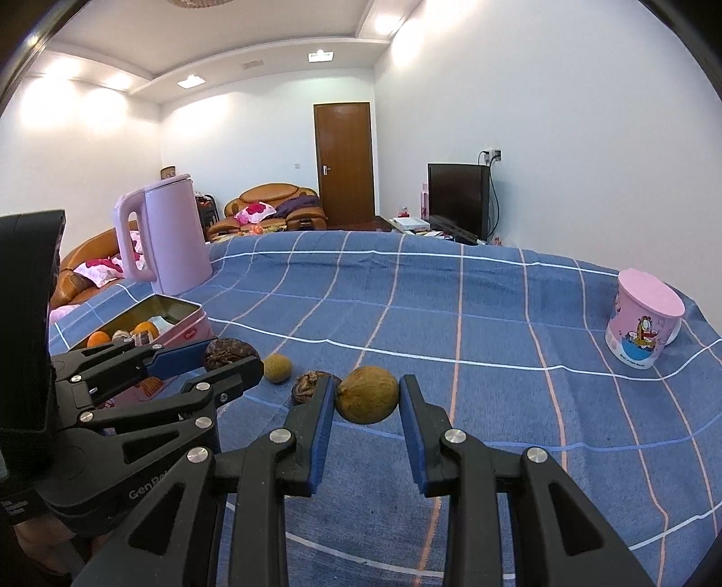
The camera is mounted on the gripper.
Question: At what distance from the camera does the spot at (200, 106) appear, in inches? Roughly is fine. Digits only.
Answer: 114

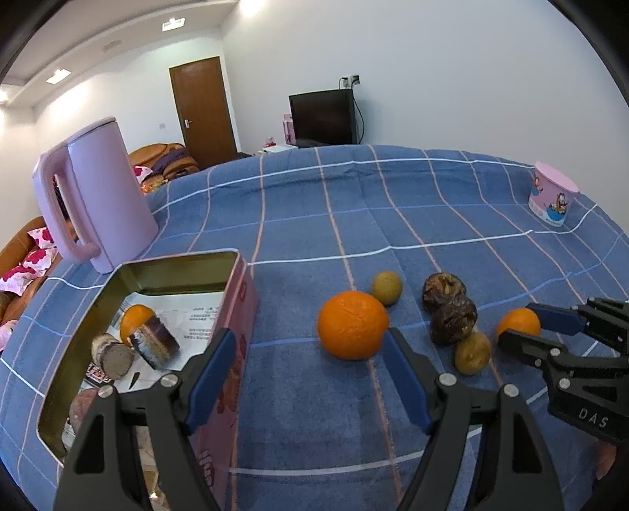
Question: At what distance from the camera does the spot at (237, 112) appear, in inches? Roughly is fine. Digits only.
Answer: 131

